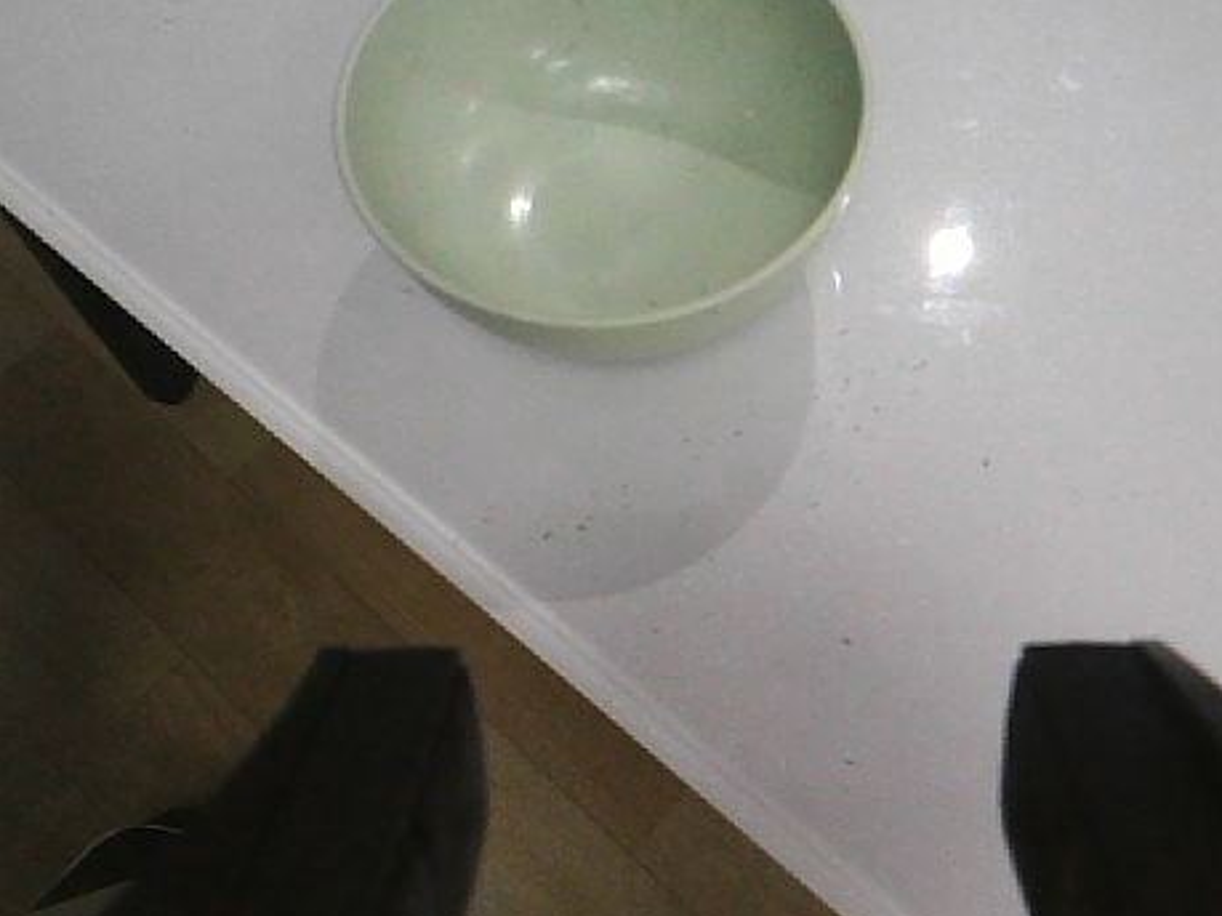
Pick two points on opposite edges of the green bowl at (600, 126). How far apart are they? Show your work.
Real size ~ 12.6 cm
Edge pixels: (361, 40), (841, 200)
Apparent size = sqrt((841 - 361)**2 + (200 - 40)**2) = 506 px
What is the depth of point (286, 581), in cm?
111.1
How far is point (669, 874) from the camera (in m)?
1.009
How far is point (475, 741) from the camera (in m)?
0.108
